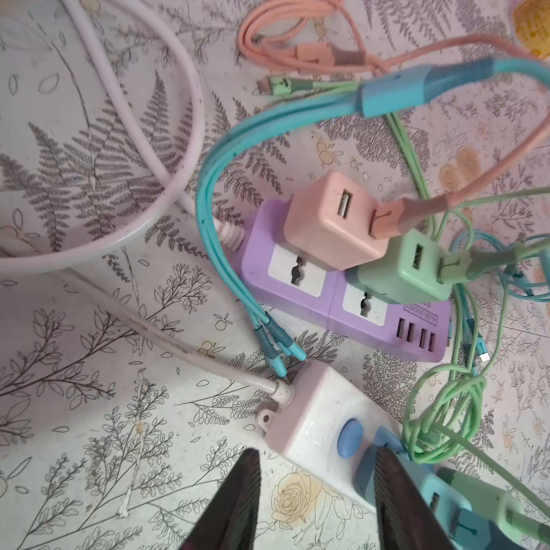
the purple power strip is the destination; in depth from the camera, the plug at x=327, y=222 goes farther
For it to be horizontally centred in the picture, the purple power strip would have to travel to the left.
In the image, the plug is, relative to the purple power strip, on the left.
Sliding the plug over to the purple power strip would move it in the image in this vertical direction: down.
